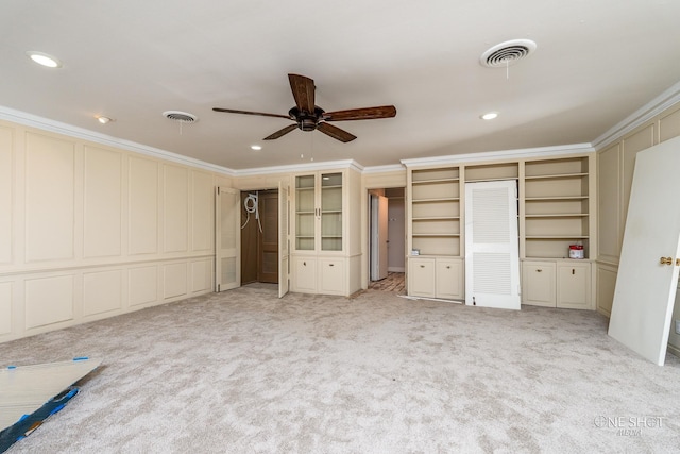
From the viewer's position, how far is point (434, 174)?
18.1 feet

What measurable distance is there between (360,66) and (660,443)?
9.80ft

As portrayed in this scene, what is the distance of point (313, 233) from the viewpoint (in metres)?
5.77

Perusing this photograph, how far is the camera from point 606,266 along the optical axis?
402cm

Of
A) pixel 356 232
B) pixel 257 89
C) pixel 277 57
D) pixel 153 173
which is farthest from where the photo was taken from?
pixel 356 232

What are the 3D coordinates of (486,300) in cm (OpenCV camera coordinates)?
(230, 116, 466)

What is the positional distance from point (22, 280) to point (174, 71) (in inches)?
118

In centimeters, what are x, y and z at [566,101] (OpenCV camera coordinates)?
(225, -124, 293)

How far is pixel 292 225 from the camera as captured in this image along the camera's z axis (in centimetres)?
582

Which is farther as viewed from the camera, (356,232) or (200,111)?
(356,232)

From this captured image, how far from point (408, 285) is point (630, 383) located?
3.24 metres

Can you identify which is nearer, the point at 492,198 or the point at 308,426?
the point at 308,426

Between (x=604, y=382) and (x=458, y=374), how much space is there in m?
1.08

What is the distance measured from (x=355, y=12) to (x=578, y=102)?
2610 mm

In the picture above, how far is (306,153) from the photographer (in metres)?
4.88

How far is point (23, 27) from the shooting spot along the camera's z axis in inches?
72.6

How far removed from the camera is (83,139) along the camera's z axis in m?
3.81

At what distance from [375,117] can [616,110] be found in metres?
2.76

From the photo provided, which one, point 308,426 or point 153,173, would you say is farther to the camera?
point 153,173

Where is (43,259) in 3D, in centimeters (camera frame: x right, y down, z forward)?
(-344, 38, 343)

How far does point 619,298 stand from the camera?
128 inches

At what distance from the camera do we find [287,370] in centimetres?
250

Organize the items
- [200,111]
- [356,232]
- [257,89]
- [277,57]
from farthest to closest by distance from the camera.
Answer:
[356,232]
[200,111]
[257,89]
[277,57]
